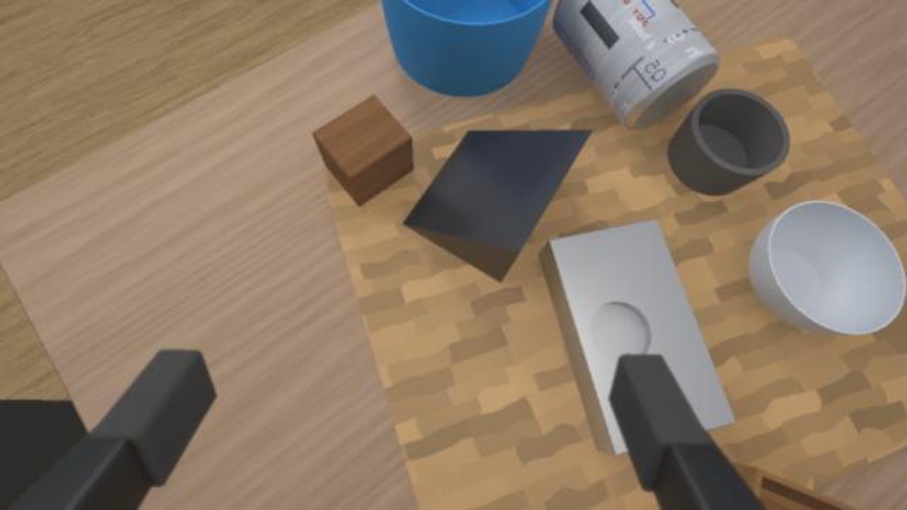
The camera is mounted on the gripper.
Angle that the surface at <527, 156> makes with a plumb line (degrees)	50
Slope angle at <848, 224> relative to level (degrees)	82
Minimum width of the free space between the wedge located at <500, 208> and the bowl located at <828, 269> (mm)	132
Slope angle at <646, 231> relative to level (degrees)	0
